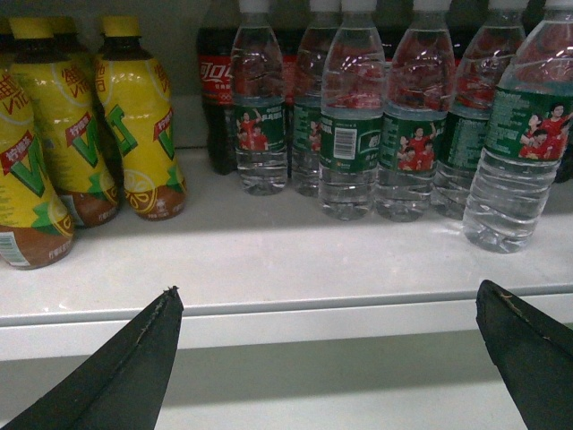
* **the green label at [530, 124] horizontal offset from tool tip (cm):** 18 to the right
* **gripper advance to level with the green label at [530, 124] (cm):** 21
